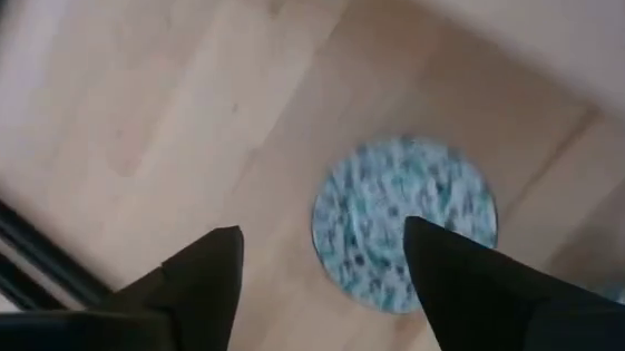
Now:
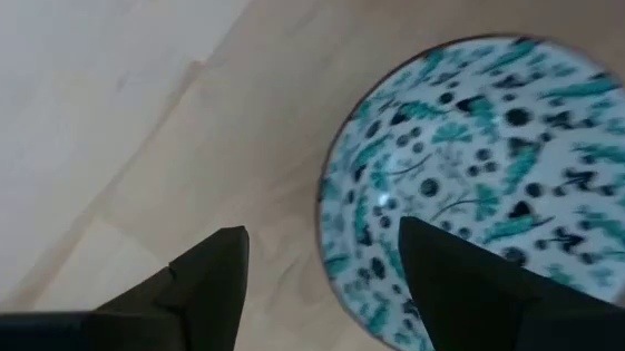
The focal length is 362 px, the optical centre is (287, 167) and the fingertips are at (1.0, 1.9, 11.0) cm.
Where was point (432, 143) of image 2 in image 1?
[392, 184]
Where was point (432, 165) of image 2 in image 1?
[393, 198]
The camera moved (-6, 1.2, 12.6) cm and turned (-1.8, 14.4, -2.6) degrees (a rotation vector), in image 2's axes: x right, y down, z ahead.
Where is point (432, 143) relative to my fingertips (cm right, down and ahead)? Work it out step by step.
In image 1: (392, 184)
Lens distortion: small
With the camera's turn undone = (392, 184) rotated by (1.8, -14.4, 2.6) degrees = (298, 175)
Shift in x = 298 - 432 = -134 px
Pixels from centre = 298 - 287 = 11 px
Depth = (focal length * move right - pixels from centre * move ahead) / shift = (362 * (-6) - 11 * 12.6) / (-134) = (-2172 - 138.6) / (-134) = -2310.6 / (-134) = 17.2 cm
Right of the camera = (x - centre x) * depth / focal length = (432 - 287) * 17.2 / 362 = 6.9 cm
Down from the camera = (y - centre y) * depth / focal length = (143 - 167) * 17.2 / 362 = -1.1 cm
From the fingertips = (right, down, depth) - fingertips = (6.9, -1.1, 17.2) - (1.0, 1.9, 11.0) = (5.9, -3.0, 6.2) cm
Would closing now pinch that exact spot? no
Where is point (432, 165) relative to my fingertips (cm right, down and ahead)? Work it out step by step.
In image 1: (393, 198)
Lens distortion: small
With the camera's turn undone = (393, 198) rotated by (1.8, -14.4, 2.6) degrees = (298, 188)
Shift in x = 298 - 432 = -134 px
Pixels from centre = 298 - 287 = 11 px
Depth = (focal length * move right - pixels from centre * move ahead) / shift = (362 * (-6) - 11 * 12.6) / (-134) = (-2172 - 138.6) / (-134) = -2310.6 / (-134) = 17.2 cm
Right of the camera = (x - centre x) * depth / focal length = (432 - 287) * 17.2 / 362 = 6.9 cm
Down from the camera = (y - centre y) * depth / focal length = (165 - 167) * 17.2 / 362 = -0.1 cm
From the fingertips = (right, down, depth) - fingertips = (6.9, -0.1, 17.2) - (1.0, 1.9, 11.0) = (5.9, -2.0, 6.2) cm
Would closing now pinch that exact spot? no
